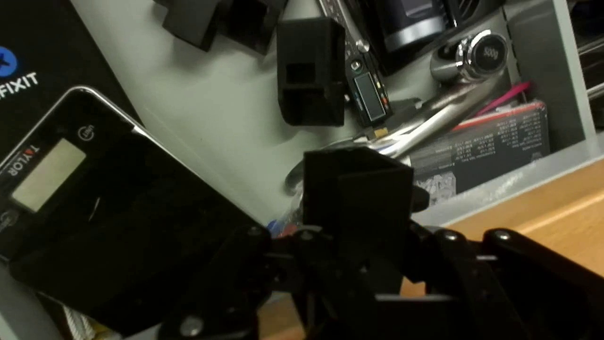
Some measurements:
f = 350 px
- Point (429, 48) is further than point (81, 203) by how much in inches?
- 1.8 inches
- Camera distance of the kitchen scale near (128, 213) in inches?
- 10.9 inches
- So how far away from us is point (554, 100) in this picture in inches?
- 12.1 inches
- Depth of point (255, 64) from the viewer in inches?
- 12.2 inches
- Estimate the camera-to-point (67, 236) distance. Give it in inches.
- 10.7 inches
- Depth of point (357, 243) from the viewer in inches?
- 5.4 inches
